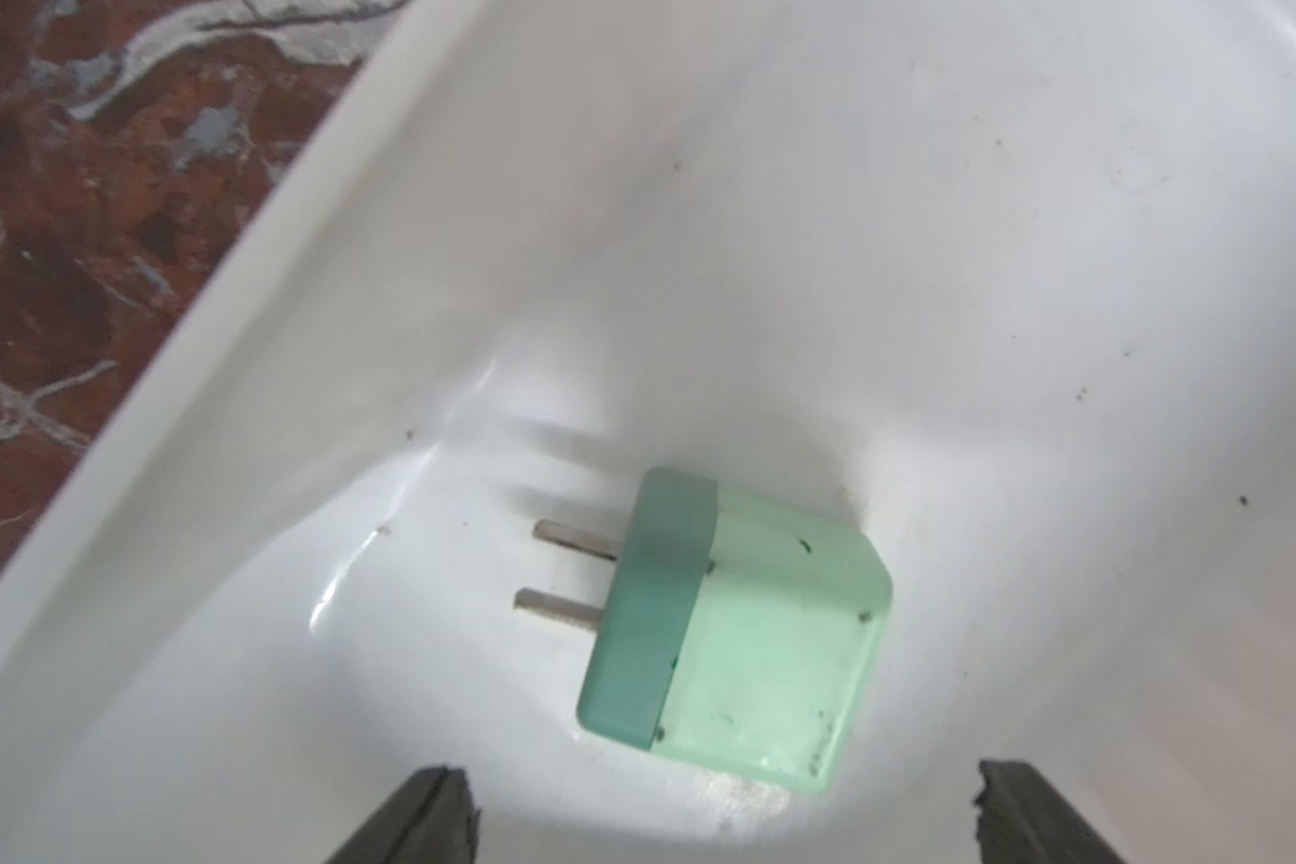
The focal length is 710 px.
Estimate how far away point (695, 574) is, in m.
0.114
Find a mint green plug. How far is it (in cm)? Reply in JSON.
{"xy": [742, 626], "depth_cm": 11.5}
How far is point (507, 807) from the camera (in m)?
0.151
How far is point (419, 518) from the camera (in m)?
0.141
